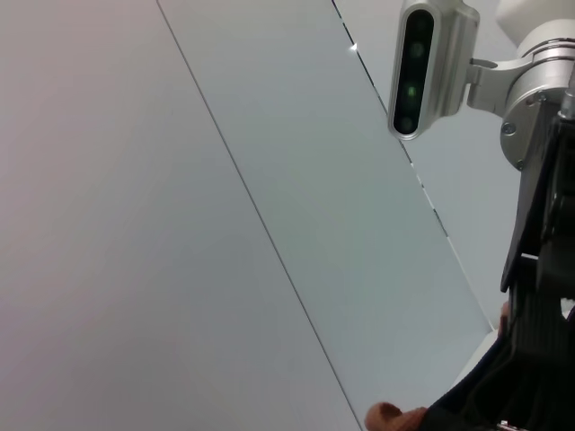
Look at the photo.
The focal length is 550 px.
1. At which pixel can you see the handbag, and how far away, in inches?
No handbag visible
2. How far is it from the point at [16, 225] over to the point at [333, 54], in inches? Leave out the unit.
22.6
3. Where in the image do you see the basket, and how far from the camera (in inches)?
No basket in view
